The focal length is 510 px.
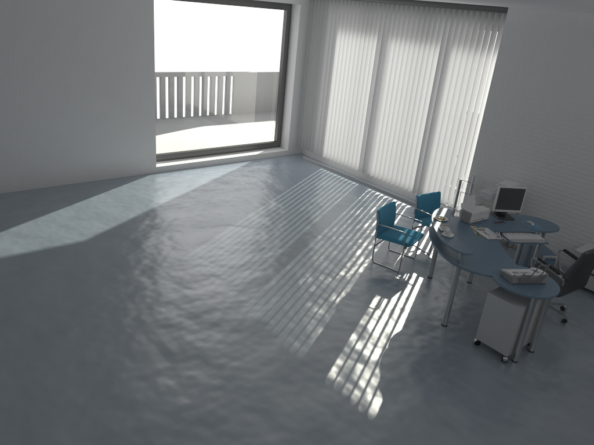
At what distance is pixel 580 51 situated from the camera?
6391 mm

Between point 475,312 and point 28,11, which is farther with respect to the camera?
point 28,11

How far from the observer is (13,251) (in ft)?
19.8

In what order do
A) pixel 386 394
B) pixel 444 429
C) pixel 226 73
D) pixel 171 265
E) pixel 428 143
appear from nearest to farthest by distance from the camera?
1. pixel 444 429
2. pixel 386 394
3. pixel 171 265
4. pixel 428 143
5. pixel 226 73

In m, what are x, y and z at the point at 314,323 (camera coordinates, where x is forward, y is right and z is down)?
(5.26, 0.18, 1.03)

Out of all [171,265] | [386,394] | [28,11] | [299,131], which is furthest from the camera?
[299,131]

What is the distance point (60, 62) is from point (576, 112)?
7128 millimetres

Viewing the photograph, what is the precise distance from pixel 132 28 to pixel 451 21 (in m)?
4.87

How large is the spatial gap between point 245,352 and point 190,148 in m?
5.89

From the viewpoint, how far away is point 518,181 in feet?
24.0

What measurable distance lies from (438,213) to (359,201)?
2831 millimetres

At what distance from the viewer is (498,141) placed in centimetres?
744

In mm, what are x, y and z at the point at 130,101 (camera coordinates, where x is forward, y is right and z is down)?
(8372, -2705, -1968)

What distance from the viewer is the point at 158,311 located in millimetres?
5200

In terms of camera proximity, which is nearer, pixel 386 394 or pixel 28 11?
pixel 386 394

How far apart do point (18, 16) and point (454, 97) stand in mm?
6328

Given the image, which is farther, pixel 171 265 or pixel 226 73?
pixel 226 73

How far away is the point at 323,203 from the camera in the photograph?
8.50 metres

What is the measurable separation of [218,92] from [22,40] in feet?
11.5

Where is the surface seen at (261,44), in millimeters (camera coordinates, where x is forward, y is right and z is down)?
(9962, -680, -3443)

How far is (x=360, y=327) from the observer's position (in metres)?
5.28

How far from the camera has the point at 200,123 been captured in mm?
9717

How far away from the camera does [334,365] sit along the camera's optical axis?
4674 millimetres
